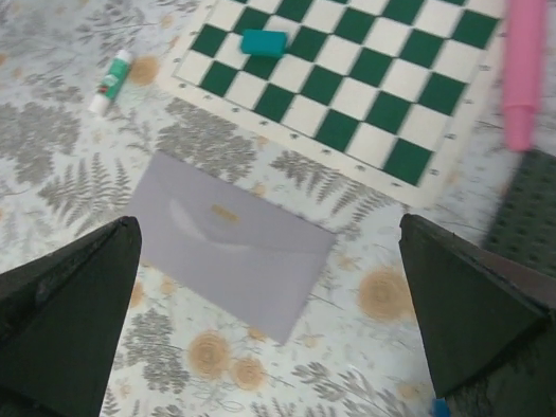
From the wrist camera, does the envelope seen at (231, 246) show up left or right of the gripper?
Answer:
left
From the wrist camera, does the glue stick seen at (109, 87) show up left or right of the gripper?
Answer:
left
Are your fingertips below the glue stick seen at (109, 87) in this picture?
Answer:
yes
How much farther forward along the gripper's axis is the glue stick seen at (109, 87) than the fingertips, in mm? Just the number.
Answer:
333
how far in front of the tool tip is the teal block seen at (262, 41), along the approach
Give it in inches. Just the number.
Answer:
13.3
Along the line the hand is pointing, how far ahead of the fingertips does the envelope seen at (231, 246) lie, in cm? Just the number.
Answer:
14.9
